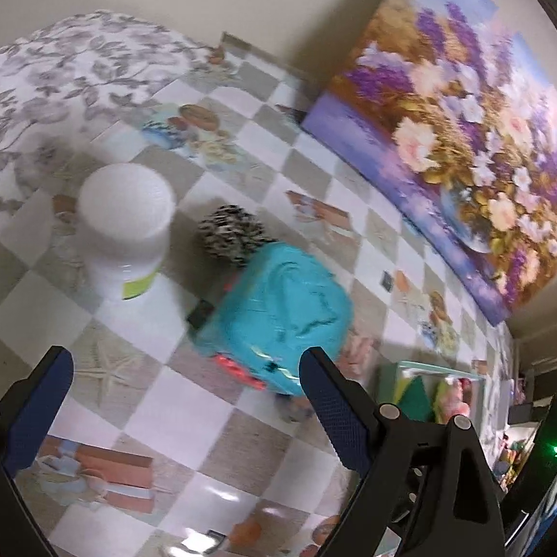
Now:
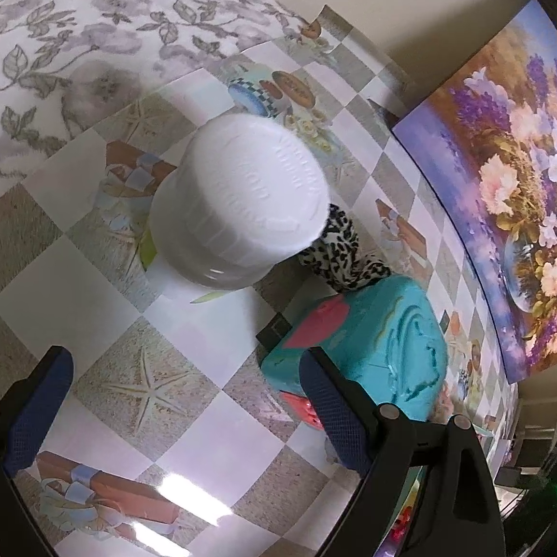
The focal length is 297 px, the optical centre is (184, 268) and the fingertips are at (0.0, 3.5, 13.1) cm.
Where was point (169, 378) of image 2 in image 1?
[121, 360]
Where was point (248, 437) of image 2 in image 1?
[197, 402]
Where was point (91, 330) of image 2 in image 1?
[59, 333]
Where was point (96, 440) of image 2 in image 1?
[74, 416]
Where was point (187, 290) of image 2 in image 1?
[120, 291]
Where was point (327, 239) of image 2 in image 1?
[218, 232]
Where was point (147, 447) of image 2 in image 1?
[114, 417]
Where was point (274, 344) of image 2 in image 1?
[202, 323]
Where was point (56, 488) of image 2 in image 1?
[50, 464]
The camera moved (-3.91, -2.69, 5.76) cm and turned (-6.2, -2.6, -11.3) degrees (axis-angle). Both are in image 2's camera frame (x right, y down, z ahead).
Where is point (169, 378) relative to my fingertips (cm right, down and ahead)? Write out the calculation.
Same point in image 1: (121, 360)
Lens distortion: small
Without the rotation = (121, 360) rotated by (6.2, 2.6, 11.3) degrees = (123, 313)
Disparity in y = 313 - 378 = -65 px
Pixels from centre = 313 - 268 = 45 px
Depth = (focal length · move down - pixels from centre · move ahead) / disparity = (297 · (-2.69) - 45 · 5.76) / (-65) = (-798.93 - 259.2) / (-65) = -1058.13 / (-65) = 16.3 cm
Right of the camera ≈ -0.8 cm
Down from the camera ≈ 6.4 cm
From the fingertips = (right, down, depth) - fingertips = (-0.8, 6.4, 16.3) - (0.0, 3.5, 13.1) = (-0.8, 2.9, 3.2) cm
Between the fingers? no
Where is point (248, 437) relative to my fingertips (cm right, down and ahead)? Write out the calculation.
Same point in image 1: (197, 402)
Lens distortion: too large to triangulate
Depth by eye ≈ 16.4 cm
Right of the camera ≈ 4.1 cm
Down from the camera ≈ 10.8 cm
From the fingertips = (right, down, depth) - fingertips = (4.1, 10.8, 16.4) - (0.0, 3.5, 13.1) = (4.1, 7.3, 3.3) cm
Between the fingers? no
